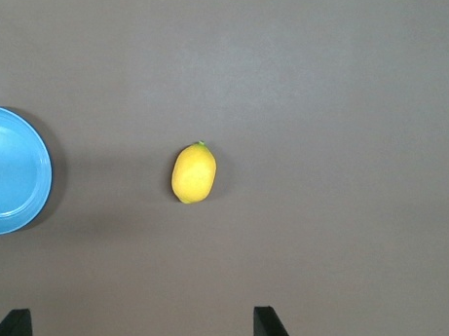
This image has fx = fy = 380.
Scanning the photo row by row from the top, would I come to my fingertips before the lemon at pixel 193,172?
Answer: No.
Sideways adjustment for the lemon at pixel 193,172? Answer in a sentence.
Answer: In the left-right direction, the lemon at pixel 193,172 is displaced from the claw by 1.8 inches to the right.
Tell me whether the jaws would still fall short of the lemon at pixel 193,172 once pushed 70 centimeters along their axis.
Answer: no
